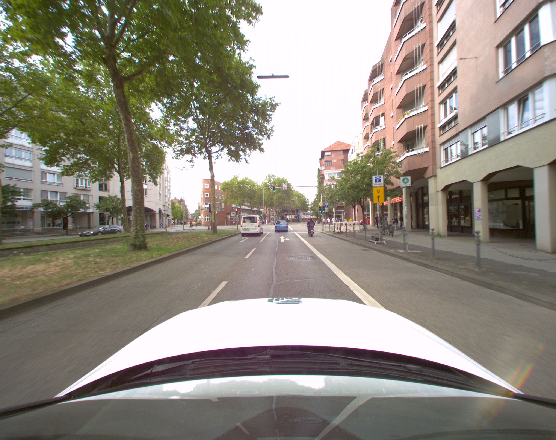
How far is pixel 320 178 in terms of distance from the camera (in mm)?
70145

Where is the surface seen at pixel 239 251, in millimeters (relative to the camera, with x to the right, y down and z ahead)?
(-2087, 1586, 10348)

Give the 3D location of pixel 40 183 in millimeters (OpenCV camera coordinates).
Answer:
(-34693, -5015, 29894)

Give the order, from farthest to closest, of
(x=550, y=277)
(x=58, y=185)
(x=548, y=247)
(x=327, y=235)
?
1. (x=58, y=185)
2. (x=327, y=235)
3. (x=548, y=247)
4. (x=550, y=277)

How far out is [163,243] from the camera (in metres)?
12.0

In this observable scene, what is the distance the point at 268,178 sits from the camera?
6952 centimetres

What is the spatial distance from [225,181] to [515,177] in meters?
68.5

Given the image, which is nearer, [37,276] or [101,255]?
[37,276]

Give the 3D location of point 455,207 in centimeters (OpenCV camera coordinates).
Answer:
(1434, -95, 1724)

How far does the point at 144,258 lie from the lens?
7475 mm

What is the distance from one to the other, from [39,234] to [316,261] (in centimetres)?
4115

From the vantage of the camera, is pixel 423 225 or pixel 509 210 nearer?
pixel 509 210

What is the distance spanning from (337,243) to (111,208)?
1541 inches

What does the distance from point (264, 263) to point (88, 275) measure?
4.79 meters

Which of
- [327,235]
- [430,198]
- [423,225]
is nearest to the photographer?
[430,198]

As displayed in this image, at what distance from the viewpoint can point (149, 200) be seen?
49.3m

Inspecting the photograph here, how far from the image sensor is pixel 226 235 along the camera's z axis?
18352 millimetres

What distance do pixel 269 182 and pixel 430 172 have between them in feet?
182

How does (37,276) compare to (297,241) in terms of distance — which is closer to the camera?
(37,276)

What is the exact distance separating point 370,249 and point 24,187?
4369cm

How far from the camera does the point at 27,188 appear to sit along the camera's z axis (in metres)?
28.7

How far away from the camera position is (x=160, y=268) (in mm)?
6837

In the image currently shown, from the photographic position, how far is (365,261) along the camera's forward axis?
7.46 meters
